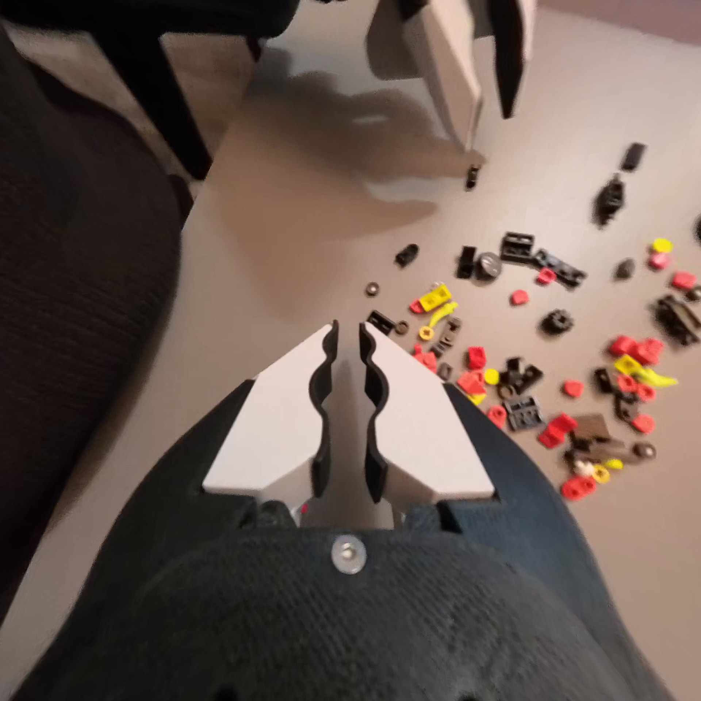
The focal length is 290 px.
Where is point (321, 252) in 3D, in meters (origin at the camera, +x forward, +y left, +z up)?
(0.192, 0.019, 0.064)

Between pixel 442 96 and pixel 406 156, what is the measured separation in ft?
0.185

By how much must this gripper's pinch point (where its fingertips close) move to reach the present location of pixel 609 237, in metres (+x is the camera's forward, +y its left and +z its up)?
(0.018, -0.150, 0.051)

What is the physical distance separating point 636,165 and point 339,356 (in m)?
0.208

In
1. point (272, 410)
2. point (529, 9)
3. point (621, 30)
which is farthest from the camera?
point (621, 30)

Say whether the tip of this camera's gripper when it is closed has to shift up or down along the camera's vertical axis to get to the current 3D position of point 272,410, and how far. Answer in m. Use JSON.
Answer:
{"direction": "down", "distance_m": 0.031}

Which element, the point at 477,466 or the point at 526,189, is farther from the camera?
the point at 526,189

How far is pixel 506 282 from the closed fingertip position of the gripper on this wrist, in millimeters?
98

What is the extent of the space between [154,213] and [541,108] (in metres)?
0.263

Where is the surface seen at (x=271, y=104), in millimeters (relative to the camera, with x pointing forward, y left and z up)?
(222, 60, 186)

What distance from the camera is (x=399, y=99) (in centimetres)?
20.9

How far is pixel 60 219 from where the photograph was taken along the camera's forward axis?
145 millimetres

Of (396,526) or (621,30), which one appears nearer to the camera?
(396,526)

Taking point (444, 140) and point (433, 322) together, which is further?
point (444, 140)

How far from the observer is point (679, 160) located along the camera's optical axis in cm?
17.4

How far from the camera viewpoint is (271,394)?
89 millimetres

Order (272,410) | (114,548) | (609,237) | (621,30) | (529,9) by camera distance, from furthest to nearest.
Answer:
(621,30), (609,237), (529,9), (272,410), (114,548)

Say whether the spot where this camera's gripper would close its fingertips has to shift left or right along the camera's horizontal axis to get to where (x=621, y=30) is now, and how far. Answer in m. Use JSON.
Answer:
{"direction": "right", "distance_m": 0.182}

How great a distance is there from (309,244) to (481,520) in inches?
7.06

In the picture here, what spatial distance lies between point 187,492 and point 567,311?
0.637 ft

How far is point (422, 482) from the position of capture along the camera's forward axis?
0.213 ft

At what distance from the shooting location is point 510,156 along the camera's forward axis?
189mm

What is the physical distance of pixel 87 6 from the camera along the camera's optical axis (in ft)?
0.658

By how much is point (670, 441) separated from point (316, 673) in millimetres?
196

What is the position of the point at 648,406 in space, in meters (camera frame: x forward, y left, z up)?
(0.150, -0.153, -0.029)

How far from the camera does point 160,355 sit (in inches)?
7.49

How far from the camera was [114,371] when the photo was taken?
0.168 meters
